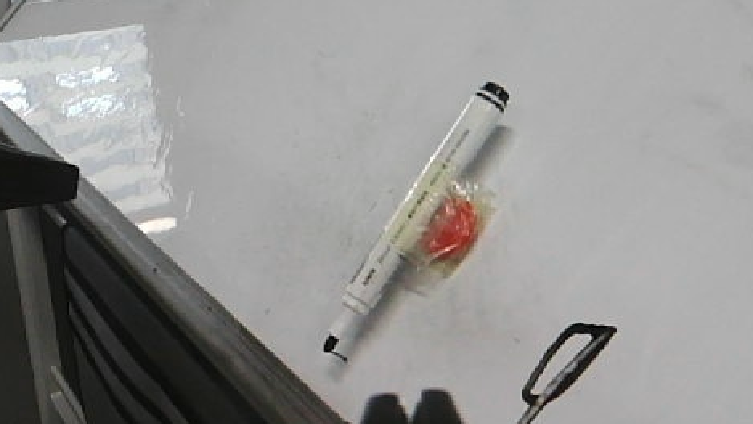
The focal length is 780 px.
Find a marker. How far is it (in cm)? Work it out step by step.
Location: (474, 126)
Endpoints: (327, 352), (499, 85)
Size in pixels = sqrt((499 - 327)^2 + (352 - 85)^2) = 318 px
Physical size: about 14.3 cm
Distance = focal length * physical size / size in pixels = 780 * 14.3 / 318 = 35.1 cm
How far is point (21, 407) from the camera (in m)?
1.125
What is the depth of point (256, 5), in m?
0.565
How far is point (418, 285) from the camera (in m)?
0.350
